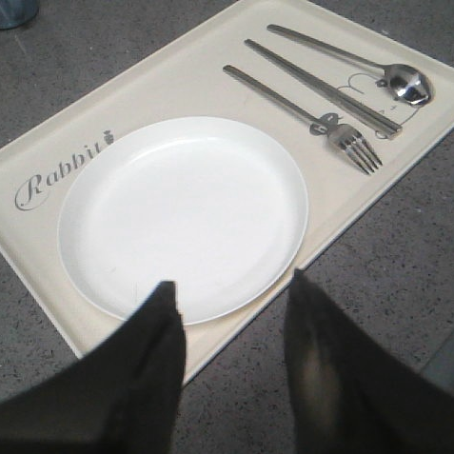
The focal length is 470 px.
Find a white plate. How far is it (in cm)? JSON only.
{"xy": [194, 202], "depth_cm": 36.6}
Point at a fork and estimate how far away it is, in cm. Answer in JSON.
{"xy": [345, 137], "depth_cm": 37.2}
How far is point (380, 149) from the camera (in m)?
0.38
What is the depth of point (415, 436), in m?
0.06
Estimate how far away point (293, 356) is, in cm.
10.9
